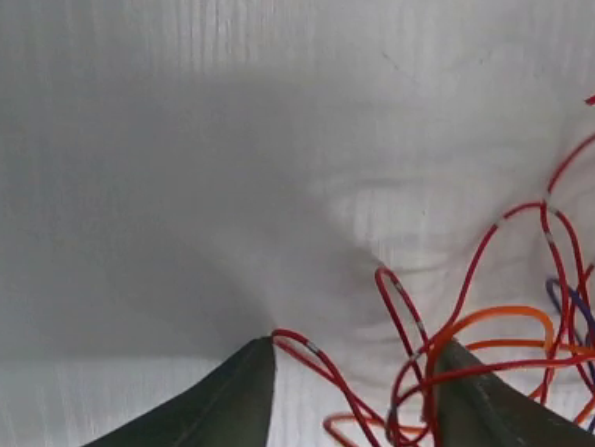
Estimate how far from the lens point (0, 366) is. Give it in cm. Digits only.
13.2
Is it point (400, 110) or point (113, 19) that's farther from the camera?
point (400, 110)
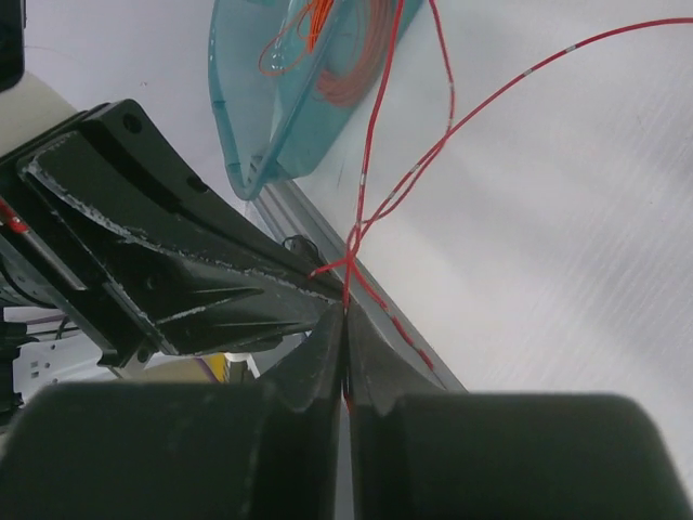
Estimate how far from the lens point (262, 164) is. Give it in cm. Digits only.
43.1
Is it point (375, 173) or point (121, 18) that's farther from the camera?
point (121, 18)
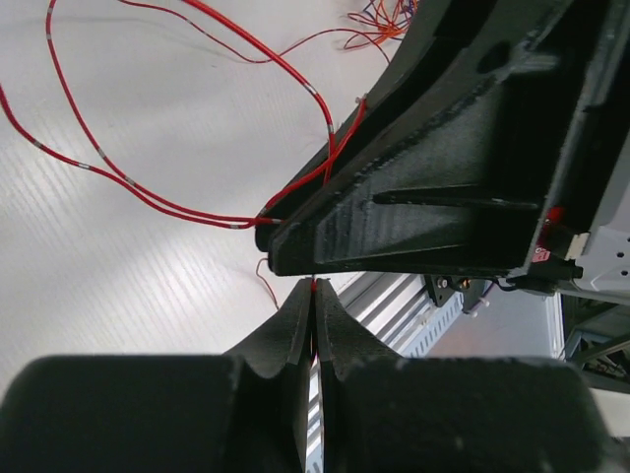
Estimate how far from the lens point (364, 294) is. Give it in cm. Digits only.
41.3
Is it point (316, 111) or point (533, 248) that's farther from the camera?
point (316, 111)
